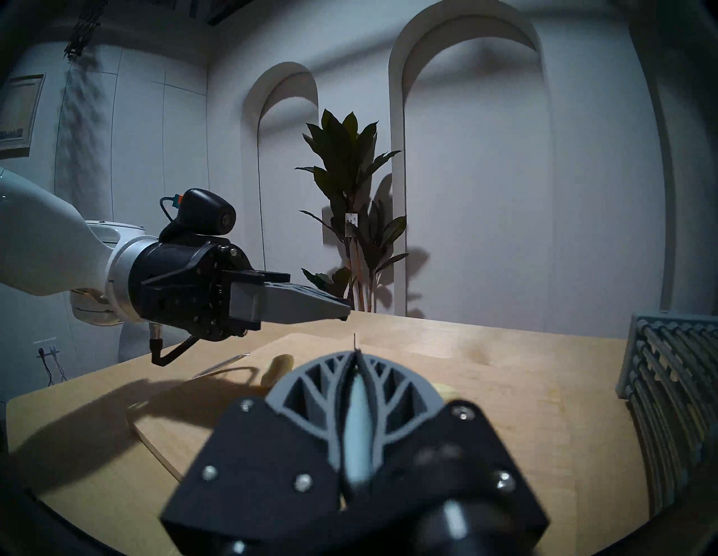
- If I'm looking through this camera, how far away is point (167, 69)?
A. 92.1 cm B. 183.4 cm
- B.
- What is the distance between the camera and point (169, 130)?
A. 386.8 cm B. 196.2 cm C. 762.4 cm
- B.
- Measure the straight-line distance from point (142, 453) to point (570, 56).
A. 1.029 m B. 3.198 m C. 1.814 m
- C.
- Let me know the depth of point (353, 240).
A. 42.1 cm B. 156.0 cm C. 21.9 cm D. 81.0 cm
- B.
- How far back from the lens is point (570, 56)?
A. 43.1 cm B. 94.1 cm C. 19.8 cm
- B.
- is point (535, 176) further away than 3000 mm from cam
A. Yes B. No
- B.
